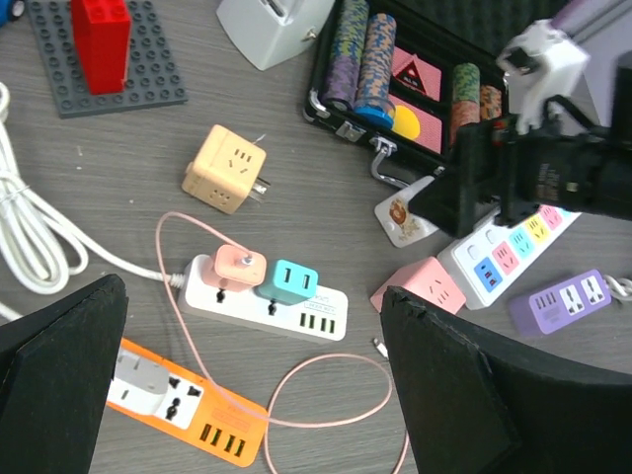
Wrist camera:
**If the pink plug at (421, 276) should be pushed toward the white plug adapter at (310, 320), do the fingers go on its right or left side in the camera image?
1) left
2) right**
2)

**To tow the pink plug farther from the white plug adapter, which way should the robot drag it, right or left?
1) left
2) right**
2)

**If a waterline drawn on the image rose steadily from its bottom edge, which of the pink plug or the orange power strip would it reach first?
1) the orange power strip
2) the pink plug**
1)

